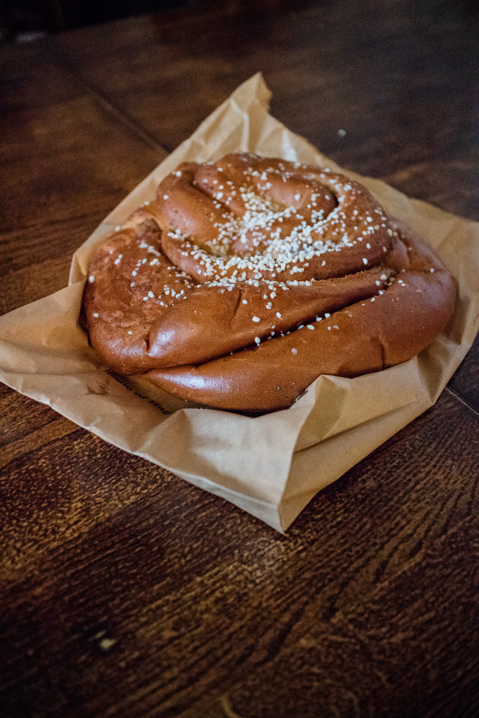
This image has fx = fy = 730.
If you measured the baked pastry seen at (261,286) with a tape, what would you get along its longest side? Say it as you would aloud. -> Twenty-one centimetres.
